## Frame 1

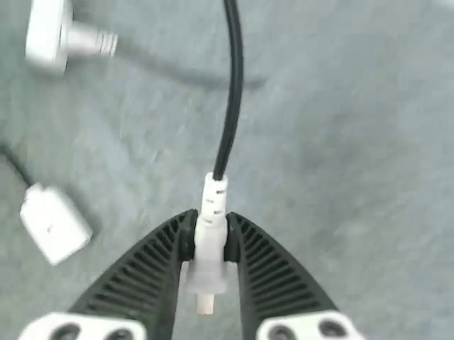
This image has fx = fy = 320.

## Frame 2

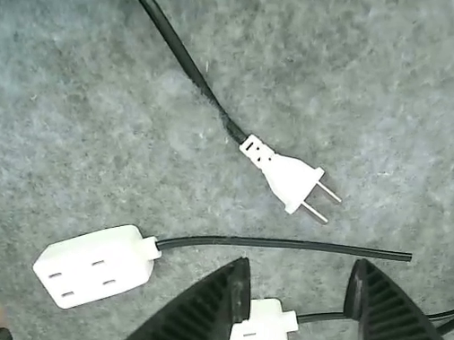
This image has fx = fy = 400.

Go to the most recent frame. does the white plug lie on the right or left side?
Left
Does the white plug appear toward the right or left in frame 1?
Left
